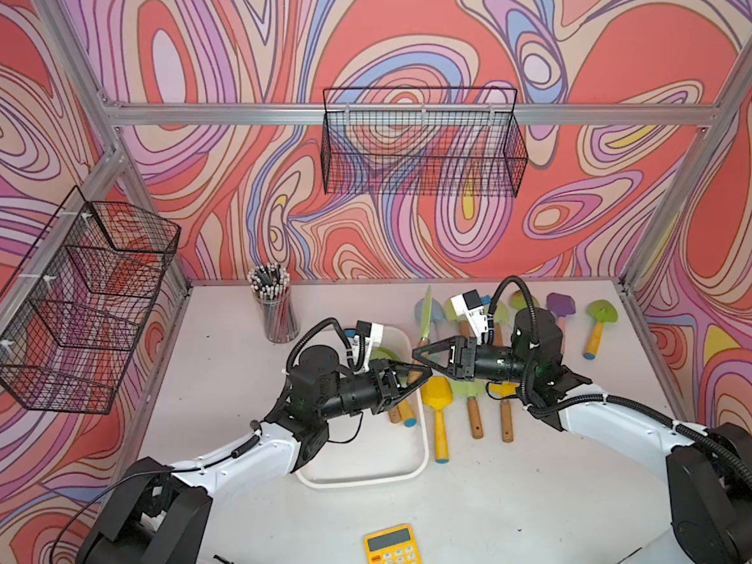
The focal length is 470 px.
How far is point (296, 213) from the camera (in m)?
1.108
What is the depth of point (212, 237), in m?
1.151
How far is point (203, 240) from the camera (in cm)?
116.2
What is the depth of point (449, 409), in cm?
98.3
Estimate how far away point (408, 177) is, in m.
1.045
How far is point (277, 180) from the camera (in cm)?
104.4
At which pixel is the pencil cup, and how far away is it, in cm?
(270, 281), 97.2 cm
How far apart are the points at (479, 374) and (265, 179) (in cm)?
65.6
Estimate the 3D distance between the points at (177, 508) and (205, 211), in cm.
82.4
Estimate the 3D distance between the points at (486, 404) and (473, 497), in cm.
20.3
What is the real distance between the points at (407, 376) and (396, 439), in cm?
23.9
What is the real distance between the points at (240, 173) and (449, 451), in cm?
74.2
